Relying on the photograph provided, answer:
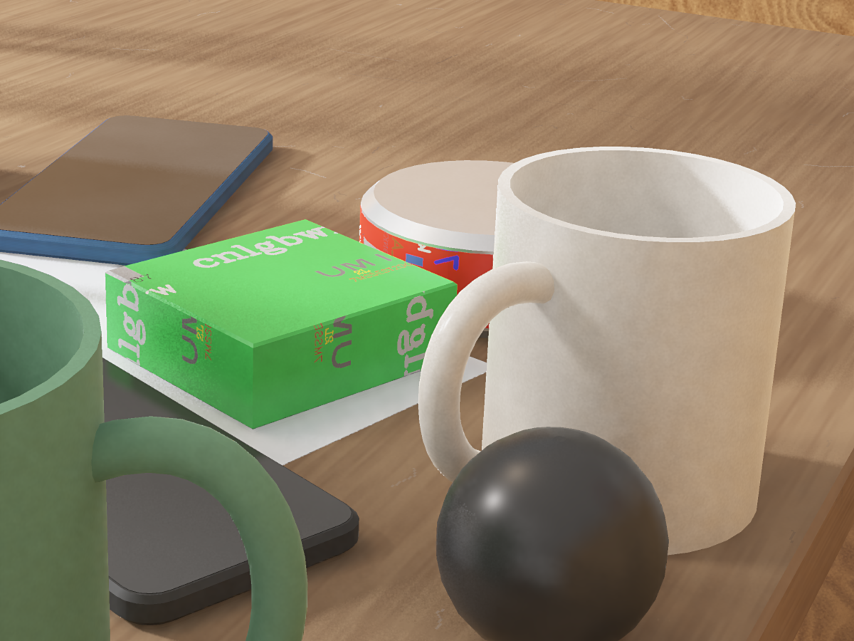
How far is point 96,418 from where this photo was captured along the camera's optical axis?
310 mm

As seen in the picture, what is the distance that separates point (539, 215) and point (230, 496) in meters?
0.15

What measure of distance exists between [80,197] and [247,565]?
271mm

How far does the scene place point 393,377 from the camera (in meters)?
0.54

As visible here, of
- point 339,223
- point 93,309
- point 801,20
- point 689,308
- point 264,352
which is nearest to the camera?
point 93,309

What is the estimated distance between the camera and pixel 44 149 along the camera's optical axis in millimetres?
740

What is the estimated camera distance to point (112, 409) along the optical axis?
0.50 metres

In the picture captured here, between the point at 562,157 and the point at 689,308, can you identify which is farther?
the point at 562,157

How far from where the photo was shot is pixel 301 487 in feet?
1.51

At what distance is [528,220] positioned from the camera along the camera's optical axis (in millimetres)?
436

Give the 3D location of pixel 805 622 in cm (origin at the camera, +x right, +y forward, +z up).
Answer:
(23.6, 112.5, -18.8)

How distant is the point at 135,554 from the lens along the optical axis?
427mm

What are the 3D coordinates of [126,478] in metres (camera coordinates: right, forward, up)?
(-0.077, 0.462, -0.041)

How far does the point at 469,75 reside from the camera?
879mm

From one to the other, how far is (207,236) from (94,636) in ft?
1.13

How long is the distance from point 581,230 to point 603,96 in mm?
438

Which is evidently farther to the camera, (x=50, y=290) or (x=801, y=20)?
(x=801, y=20)
